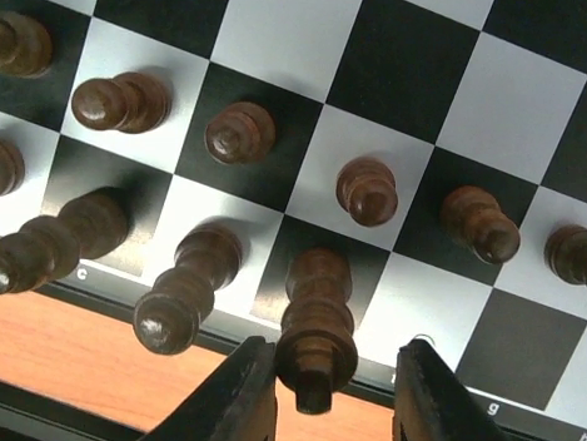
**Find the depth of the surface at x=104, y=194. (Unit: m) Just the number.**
0.137

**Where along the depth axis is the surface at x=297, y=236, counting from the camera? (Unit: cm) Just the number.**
13.7

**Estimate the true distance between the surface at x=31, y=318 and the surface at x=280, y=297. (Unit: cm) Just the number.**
8.5

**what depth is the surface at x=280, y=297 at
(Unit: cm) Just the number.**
14.2

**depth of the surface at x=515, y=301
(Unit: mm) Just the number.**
138

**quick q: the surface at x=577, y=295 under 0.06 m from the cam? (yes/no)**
no

